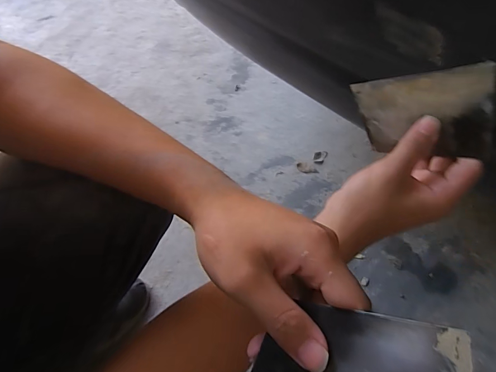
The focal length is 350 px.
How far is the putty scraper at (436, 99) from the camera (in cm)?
29.8
